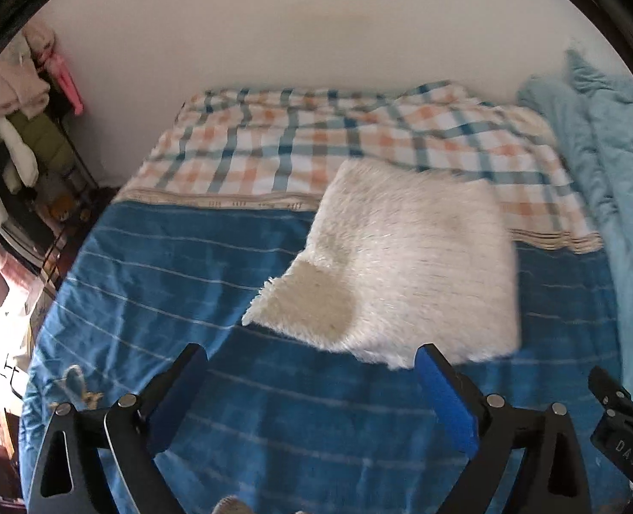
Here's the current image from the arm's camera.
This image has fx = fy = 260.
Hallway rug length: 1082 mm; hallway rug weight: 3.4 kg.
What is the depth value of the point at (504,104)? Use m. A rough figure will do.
0.52 m

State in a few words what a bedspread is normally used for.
Covering a bed

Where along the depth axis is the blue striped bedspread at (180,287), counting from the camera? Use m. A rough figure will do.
0.32 m

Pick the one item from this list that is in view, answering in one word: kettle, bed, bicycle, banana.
Bed

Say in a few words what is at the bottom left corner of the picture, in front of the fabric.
A black gripper

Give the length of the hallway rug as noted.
1082 mm

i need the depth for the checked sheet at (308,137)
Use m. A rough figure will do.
0.48 m

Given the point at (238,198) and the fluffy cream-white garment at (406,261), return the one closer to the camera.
The fluffy cream-white garment at (406,261)

